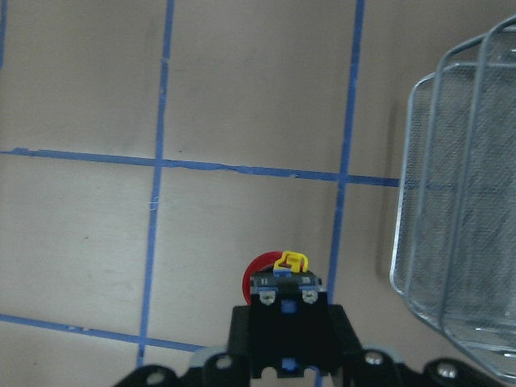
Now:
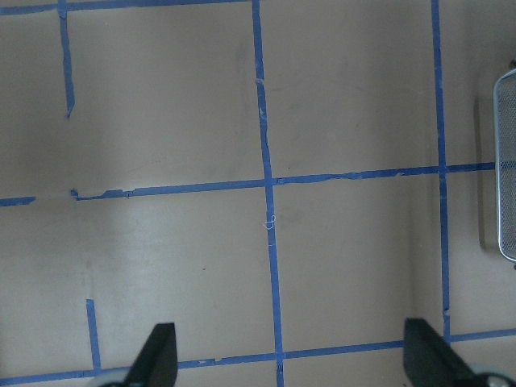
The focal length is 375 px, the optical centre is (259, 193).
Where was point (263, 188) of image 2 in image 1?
[152, 167]
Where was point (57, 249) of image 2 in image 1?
out of view
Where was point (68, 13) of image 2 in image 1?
out of view
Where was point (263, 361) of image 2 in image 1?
[126, 341]
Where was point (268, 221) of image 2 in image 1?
[152, 202]
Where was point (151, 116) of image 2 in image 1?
[62, 83]
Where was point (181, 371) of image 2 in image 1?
[52, 332]
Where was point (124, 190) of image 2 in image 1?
[30, 149]
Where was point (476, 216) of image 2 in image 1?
[375, 237]
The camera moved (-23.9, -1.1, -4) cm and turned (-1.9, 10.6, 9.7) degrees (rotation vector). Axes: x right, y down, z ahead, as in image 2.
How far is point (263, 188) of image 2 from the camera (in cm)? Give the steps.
Match in image 1: (152, 167)
Lens distortion: small
Corrected for the turn = (152, 167) rotated by (1.9, -10.6, -9.7) degrees = (68, 178)
Parallax in x = 68 - 263 = -195 px
Pixels from centre = 68 - 259 = -191 px
Depth = (focal length × move right - pixels from centre × move ahead) / parallax = (375 × (-23.9) - (-191) × (-4)) / (-195) = (-8962.5 - 764) / (-195) = -9726.5 / (-195) = 49.9 cm
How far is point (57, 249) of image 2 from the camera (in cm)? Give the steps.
Match in image 1: out of view, so can't triangulate
Depth by eye ≈ 49.0 cm
